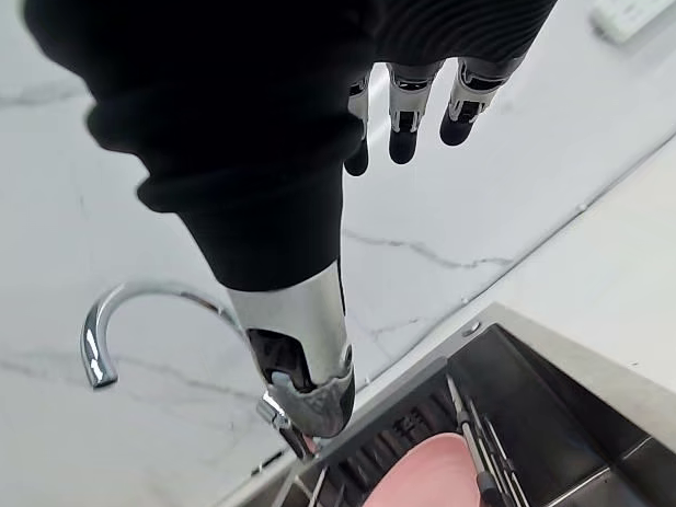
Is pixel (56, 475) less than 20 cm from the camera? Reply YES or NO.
NO
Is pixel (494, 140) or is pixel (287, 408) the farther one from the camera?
pixel (494, 140)
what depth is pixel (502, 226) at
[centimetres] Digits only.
50.3
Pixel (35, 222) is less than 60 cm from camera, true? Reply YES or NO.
YES
